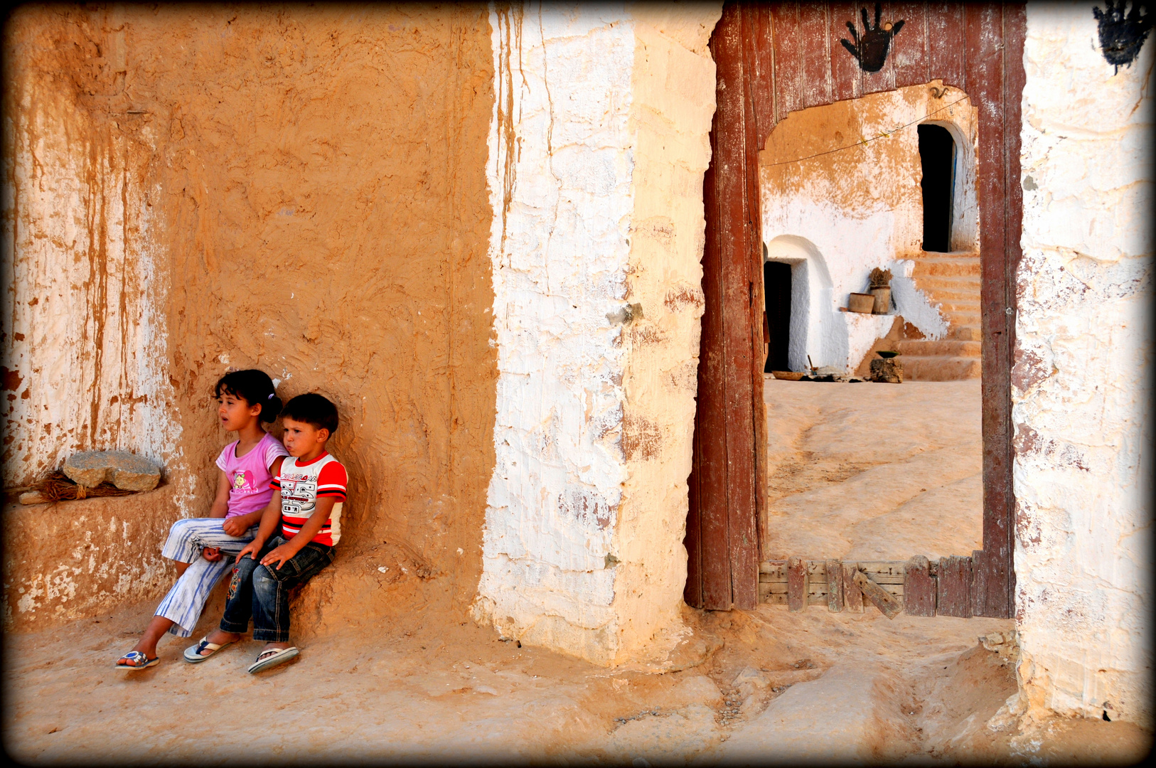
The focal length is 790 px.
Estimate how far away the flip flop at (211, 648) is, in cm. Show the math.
Edges: (183, 658), (232, 643)
True span ≈ 17.9 cm
Apparent span = sqrt((232 - 183)^2 + (658 - 643)^2) = 51 px
Depth = focal length * true span / apparent span = 790 * 17.9 / 51 = 277.3 cm
